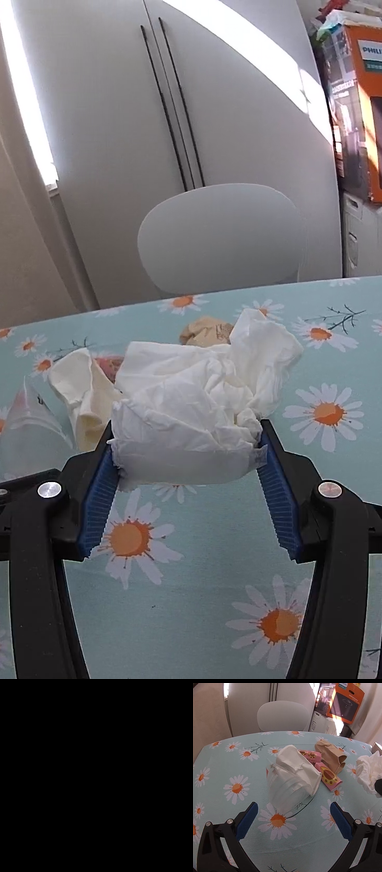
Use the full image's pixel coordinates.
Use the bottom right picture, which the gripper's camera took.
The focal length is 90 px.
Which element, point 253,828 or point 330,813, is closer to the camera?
point 253,828

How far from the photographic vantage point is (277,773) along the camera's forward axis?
11.5 centimetres

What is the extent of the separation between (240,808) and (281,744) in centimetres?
19.6

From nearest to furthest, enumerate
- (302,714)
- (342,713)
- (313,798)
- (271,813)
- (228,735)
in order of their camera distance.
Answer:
(271,813) < (313,798) < (228,735) < (302,714) < (342,713)

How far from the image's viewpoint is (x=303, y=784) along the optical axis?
4.29 inches

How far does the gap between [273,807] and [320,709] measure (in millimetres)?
1057

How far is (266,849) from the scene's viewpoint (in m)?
0.10

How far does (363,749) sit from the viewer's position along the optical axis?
1.071 ft

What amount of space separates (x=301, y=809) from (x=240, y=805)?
108mm

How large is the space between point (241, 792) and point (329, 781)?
6.58 inches

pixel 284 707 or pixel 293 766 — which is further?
pixel 284 707

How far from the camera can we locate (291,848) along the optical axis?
0.341 feet

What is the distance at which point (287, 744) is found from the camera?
247 millimetres

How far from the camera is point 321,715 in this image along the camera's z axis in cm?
75.5

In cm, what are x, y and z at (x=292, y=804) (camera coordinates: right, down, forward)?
(0.7, 3.8, 12.0)

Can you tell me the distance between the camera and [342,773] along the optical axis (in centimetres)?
20.1

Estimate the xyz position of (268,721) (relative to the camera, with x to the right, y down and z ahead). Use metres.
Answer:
(-0.144, -0.413, 0.555)
